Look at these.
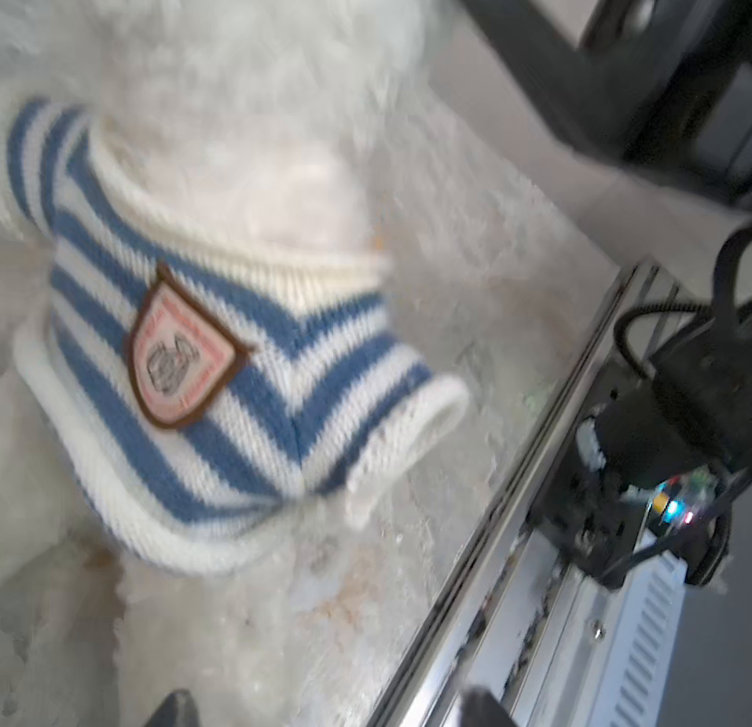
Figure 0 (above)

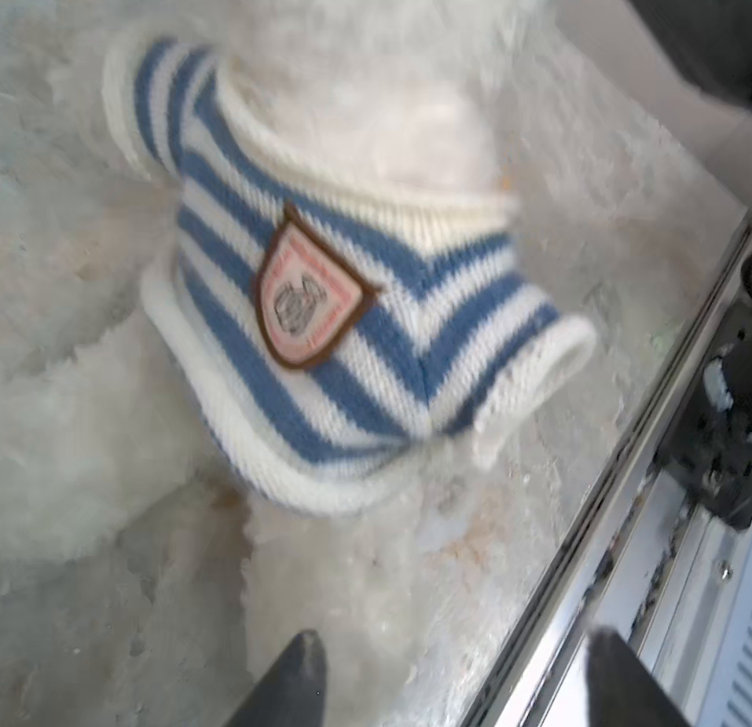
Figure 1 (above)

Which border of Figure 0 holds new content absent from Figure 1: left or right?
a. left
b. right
b.

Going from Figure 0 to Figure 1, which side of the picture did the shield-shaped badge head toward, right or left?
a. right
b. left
a.

